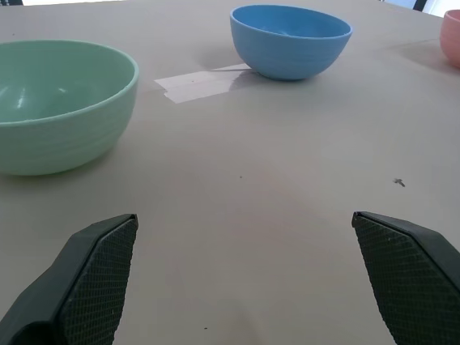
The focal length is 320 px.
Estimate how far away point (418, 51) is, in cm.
49.1
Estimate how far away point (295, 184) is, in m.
0.23
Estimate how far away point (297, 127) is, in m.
0.29
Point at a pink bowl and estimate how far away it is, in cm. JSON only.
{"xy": [458, 24], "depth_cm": 38.9}
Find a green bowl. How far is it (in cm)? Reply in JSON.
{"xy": [44, 105], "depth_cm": 26.1}
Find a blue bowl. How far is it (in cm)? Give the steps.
Position in the image: (275, 36)
Endpoints: (234, 42), (347, 42)
Span in pixels = 347 - 234 = 113 px
Actual span ≈ 11.5 cm
Distance = focal length × actual span / span in pixels = 320 × 11.5 / 113 = 32.6 cm
